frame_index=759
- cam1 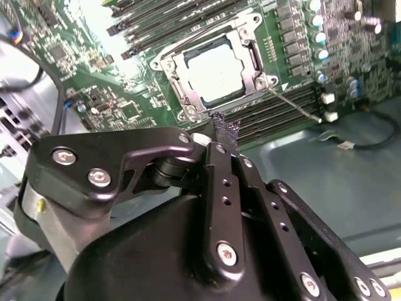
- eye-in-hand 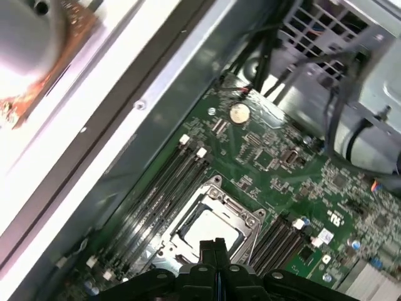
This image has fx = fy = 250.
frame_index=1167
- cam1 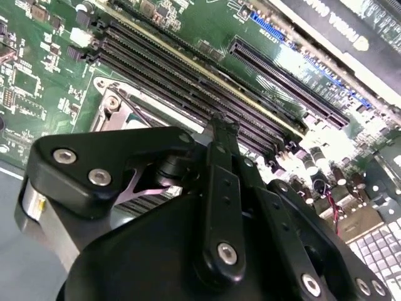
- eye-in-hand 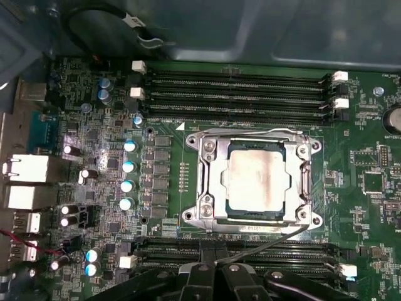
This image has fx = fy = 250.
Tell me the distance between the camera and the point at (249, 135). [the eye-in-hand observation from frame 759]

roughly 25.2 cm

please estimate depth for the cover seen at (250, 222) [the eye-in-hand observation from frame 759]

roughly 24.5 cm

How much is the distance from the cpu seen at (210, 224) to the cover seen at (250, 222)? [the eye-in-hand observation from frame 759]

roughly 4.0 cm

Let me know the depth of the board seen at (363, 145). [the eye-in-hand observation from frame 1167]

roughly 19.1 cm

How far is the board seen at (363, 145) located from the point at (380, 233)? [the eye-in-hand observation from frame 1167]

roughly 6.6 cm

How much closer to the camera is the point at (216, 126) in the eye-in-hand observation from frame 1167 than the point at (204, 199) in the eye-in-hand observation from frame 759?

5.6 cm

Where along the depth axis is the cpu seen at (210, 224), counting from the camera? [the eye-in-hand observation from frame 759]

roughly 24.3 cm

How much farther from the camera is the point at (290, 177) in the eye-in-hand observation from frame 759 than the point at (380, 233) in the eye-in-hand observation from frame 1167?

6.8 cm

